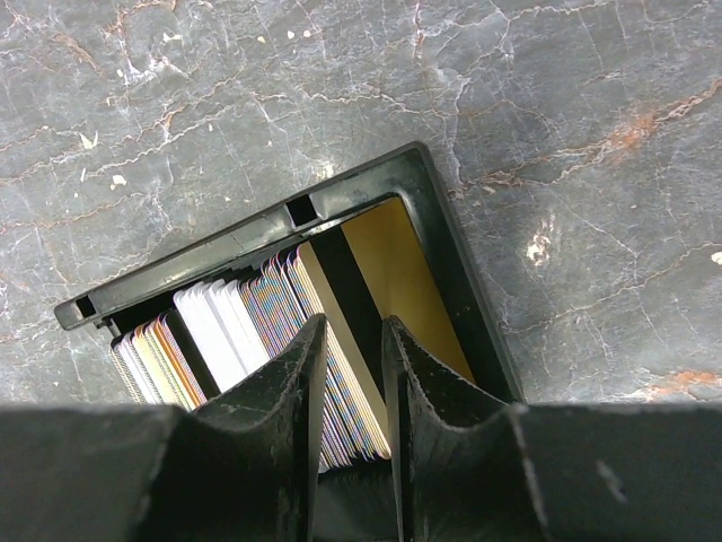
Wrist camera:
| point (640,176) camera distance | 15.9 cm |
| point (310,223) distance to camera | 11.8 cm |
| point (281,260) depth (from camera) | 15.7 cm |
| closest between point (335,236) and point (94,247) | point (335,236) |
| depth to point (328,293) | 15.3 cm |
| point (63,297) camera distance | 26.4 cm |
